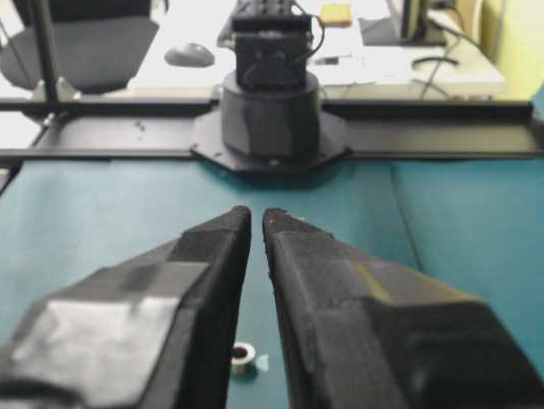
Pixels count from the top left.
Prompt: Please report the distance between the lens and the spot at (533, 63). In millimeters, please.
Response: 1798 mm

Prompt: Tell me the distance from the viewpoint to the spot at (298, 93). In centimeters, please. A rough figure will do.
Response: 70 cm

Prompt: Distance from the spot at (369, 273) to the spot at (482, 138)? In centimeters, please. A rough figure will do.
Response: 80 cm

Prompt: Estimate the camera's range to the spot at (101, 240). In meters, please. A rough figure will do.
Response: 0.65 m

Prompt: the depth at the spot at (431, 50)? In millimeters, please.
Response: 1143 mm

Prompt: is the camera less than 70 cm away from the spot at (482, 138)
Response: nope

